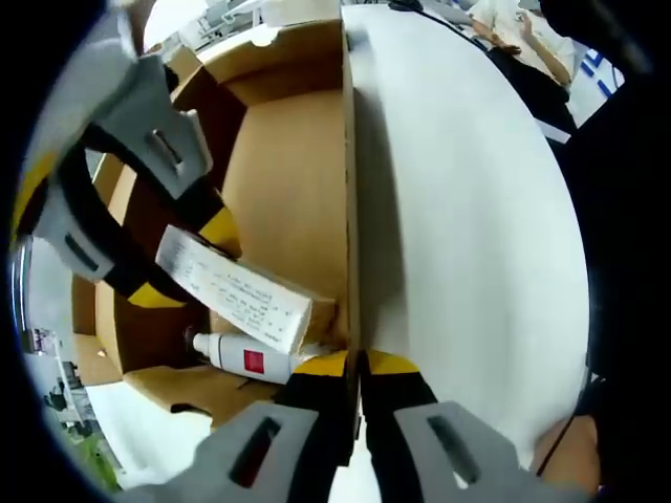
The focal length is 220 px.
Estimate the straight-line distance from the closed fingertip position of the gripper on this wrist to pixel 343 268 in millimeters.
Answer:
50

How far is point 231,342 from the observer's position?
12.9 cm

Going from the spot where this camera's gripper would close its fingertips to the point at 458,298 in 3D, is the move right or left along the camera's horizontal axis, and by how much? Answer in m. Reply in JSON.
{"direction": "right", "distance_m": 0.082}

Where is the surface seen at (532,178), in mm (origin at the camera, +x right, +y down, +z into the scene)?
(183, -76, 154)

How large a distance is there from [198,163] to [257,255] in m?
0.097

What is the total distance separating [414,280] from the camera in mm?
150

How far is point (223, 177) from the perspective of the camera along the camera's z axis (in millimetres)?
186

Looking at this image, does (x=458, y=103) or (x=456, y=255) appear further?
(x=458, y=103)

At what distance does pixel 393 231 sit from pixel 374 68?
221 millimetres

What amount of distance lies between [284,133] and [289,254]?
12.2 cm

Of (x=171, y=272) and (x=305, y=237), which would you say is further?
(x=305, y=237)

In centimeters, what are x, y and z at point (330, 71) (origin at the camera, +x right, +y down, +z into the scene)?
(-1.8, -18.8, 16.9)

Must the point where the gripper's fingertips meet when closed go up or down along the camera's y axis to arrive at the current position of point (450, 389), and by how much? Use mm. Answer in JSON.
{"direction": "down", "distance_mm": 49}

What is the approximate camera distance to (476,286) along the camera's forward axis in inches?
5.64

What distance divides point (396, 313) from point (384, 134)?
0.500ft

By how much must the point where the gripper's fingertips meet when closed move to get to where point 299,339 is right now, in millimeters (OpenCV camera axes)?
(-18, -15, -36)

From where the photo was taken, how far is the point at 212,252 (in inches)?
3.91

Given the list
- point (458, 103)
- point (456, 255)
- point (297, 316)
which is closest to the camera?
point (297, 316)

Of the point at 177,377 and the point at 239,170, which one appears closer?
the point at 177,377

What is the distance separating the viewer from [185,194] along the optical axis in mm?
80

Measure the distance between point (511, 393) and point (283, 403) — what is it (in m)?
0.181

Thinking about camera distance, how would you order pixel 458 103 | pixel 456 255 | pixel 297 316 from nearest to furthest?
1. pixel 297 316
2. pixel 456 255
3. pixel 458 103

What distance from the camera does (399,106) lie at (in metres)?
0.184

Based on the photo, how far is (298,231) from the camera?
0.162 metres

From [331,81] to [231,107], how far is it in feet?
0.393

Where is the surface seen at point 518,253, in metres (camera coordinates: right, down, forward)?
(0.140, -0.002, 0.144)

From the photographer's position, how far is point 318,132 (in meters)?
0.181
